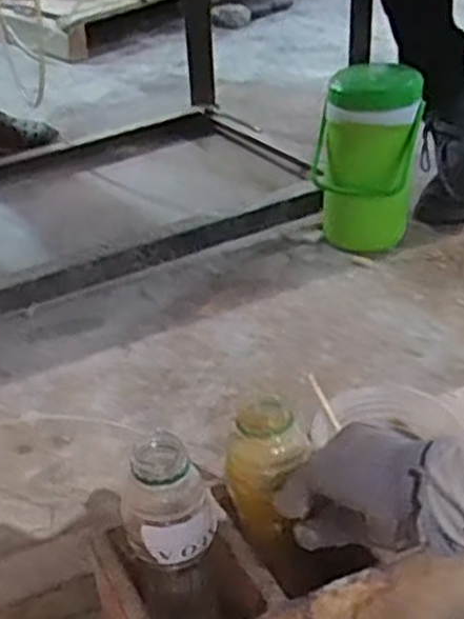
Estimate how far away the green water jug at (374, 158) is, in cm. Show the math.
Edge pixels: (377, 63), (352, 253)
Real size ≈ 27.5 cm
Apparent size = √((377 - 352)² + (253 - 63)²) = 192 px
Focal length ≈ 770 px
Distance = focal length · real size / apparent size = 770 · 27.5 / 192 = 110.3 cm
